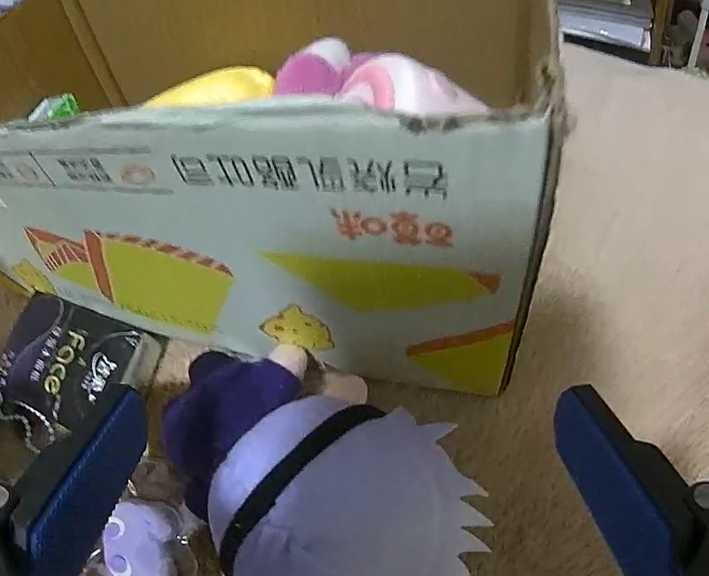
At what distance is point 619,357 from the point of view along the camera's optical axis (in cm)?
16.5

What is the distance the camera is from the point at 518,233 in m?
0.094

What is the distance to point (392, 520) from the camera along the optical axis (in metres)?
0.112

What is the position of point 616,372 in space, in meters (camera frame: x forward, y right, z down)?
(0.162, 0.092, 0.031)

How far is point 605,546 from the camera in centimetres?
13.3

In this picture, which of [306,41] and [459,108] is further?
[306,41]

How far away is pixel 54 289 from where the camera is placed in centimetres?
19.1

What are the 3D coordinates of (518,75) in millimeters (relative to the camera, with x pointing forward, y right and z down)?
(202, 73, -92)

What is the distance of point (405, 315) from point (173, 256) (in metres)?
0.064

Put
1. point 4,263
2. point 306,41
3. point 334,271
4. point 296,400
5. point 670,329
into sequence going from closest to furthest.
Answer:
point 334,271, point 296,400, point 670,329, point 4,263, point 306,41

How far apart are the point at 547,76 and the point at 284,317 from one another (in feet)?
0.321

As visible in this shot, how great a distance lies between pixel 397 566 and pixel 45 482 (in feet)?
0.262

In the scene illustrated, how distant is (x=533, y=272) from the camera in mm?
105

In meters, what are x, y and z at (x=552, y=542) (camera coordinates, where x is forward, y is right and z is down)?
(0.138, 0.062, 0.081)

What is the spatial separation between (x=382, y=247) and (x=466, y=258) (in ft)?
0.058

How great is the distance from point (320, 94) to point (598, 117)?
0.149 m

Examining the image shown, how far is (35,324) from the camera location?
18.1 centimetres

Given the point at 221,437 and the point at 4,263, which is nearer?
the point at 221,437

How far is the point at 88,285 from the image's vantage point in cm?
17.2

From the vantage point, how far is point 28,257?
6.70 inches

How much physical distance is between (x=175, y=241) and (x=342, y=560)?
0.292ft

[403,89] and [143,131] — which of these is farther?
[403,89]

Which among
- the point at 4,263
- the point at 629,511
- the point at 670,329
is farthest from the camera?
the point at 4,263
